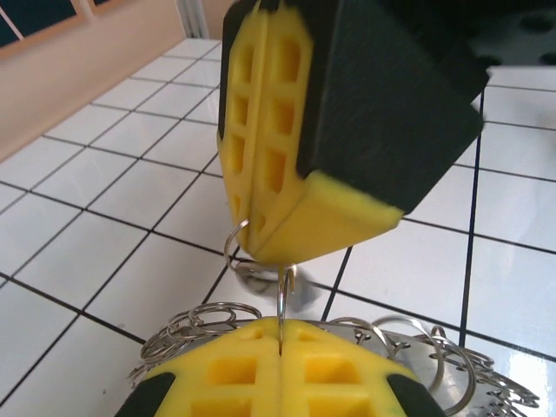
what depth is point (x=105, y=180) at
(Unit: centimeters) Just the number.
43.2
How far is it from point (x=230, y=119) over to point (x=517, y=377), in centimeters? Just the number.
26.0
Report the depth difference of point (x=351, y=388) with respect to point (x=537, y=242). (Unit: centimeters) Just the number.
-24.1
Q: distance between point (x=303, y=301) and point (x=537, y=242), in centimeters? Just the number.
21.5
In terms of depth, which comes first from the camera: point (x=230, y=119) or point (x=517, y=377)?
point (x=230, y=119)
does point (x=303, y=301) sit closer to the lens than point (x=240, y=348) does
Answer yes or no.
no
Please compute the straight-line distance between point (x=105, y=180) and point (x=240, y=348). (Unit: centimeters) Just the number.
41.9
